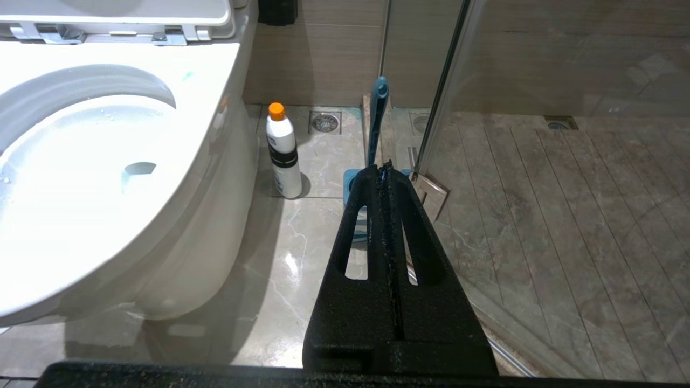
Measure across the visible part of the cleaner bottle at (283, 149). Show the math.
True span ~ 6.4 cm
Endpoints: (269, 152), (297, 148)
Span in the image = sqrt((297 - 269)**2 + (152 - 148)**2) = 28 px
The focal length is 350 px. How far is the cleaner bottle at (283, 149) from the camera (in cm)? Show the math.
Distance = focal length * true span / span in the image = 350 * 6.4 / 28 = 80.0 cm
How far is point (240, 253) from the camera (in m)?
0.807
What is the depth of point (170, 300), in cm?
63.0
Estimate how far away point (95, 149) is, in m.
0.610
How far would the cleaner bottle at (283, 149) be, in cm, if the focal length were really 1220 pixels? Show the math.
Distance = focal length * true span / span in the image = 1220 * 6.4 / 28 = 278.9 cm
